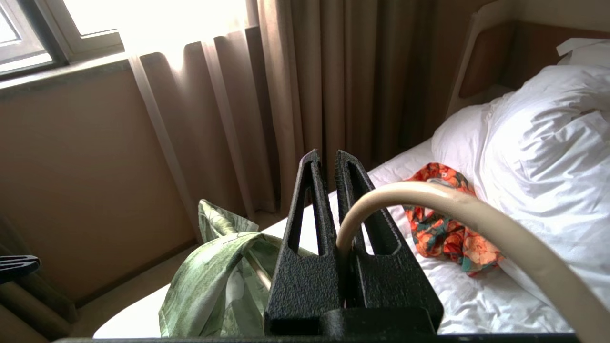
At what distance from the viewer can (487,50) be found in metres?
1.384

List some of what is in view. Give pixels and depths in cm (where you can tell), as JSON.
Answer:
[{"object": "big white pillows", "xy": [538, 143], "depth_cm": 81.6}, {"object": "shirt", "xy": [215, 276]}]

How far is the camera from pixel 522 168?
846 mm

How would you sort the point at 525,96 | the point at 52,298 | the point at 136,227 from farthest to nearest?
1. the point at 136,227
2. the point at 52,298
3. the point at 525,96

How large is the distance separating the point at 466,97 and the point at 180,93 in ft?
4.699

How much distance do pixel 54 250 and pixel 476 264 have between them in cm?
180.9

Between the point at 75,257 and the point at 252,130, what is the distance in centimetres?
113.8

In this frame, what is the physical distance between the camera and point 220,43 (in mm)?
1547

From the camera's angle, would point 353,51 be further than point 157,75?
Yes

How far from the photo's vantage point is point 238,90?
67.26 inches

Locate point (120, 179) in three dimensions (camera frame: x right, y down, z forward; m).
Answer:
(-0.948, 0.035, 1.548)

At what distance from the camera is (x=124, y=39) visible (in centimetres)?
126.9

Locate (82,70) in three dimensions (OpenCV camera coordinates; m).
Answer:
(-0.908, -0.416, 1.224)

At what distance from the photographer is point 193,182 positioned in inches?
72.37

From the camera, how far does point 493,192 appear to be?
3.118 feet

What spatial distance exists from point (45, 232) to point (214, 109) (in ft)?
3.248

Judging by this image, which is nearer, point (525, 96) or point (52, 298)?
point (525, 96)

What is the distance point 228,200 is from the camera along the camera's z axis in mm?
2011
